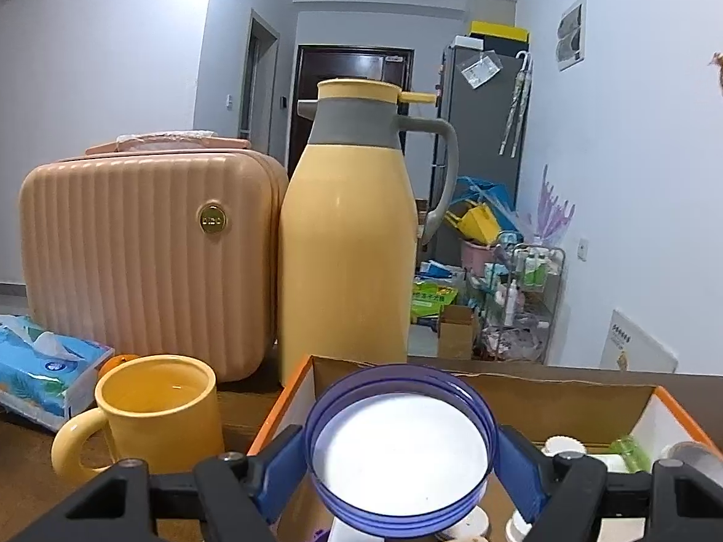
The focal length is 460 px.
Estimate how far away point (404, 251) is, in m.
0.435
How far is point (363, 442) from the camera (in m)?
0.154
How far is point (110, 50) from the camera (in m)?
2.036
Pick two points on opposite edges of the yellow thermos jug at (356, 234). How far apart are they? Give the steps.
True size ≈ 14.3 cm
Opposite edges: (280, 222), (422, 245)
Size in the image = sqrt((422 - 280)^2 + (245 - 222)^2) = 144 px
